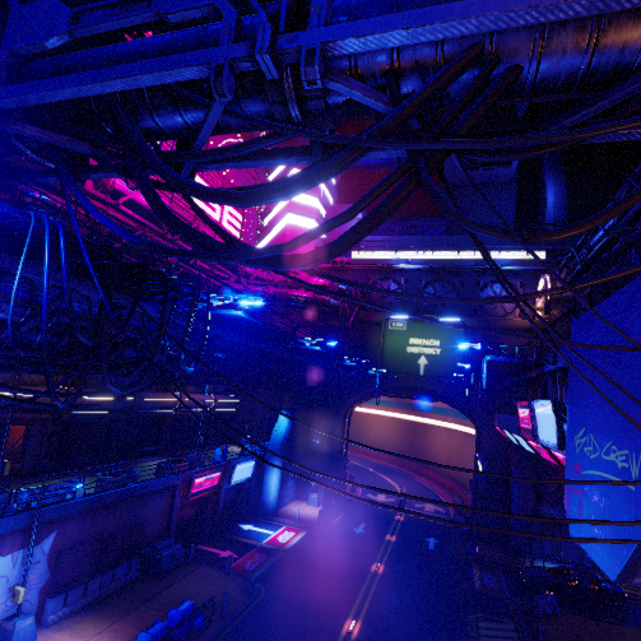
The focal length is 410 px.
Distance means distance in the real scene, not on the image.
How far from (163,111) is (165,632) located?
17.4 meters

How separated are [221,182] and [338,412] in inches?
914

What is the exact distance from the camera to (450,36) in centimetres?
410

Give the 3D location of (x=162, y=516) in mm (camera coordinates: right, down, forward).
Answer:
(-9062, 11277, 22609)

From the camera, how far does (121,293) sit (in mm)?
10262

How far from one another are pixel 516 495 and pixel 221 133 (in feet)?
112

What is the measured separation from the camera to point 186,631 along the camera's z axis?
1591cm

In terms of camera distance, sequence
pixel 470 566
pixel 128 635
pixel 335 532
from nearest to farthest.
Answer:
1. pixel 128 635
2. pixel 470 566
3. pixel 335 532

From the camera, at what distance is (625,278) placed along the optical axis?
3579 centimetres

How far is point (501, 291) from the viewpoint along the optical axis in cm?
3938

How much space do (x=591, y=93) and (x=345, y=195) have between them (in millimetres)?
50694

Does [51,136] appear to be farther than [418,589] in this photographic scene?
No

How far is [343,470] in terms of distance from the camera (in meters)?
41.2

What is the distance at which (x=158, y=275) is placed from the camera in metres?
8.28

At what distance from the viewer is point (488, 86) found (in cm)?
485

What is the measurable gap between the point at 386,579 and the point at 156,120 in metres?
26.4

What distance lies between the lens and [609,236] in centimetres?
2444

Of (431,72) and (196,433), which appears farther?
(196,433)

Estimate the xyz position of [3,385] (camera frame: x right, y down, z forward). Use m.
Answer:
(-7.39, 1.53, 9.27)

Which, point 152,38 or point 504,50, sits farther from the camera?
point 152,38

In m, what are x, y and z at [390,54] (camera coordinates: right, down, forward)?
(0.79, -3.02, 4.83)

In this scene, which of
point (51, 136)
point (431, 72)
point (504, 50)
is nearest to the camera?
point (504, 50)

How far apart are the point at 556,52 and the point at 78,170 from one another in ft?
25.7
